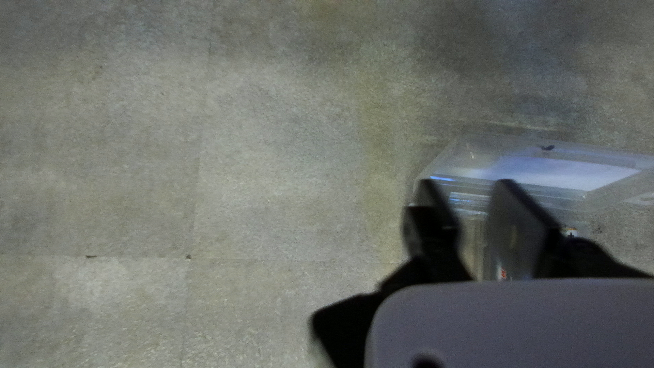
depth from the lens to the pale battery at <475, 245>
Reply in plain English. 8.4 inches.
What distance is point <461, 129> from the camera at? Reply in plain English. I'd estimate 8.9 inches.
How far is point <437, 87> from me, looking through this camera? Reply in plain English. It's 9.1 inches away.
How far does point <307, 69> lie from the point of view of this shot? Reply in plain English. That's 8.9 inches.
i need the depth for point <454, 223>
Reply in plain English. Roughly 4.8 inches from the viewpoint.
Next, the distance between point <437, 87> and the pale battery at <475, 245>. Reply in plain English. Estimated: 4.0 inches.
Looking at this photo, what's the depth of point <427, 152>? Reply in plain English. Roughly 8.7 inches from the viewpoint.
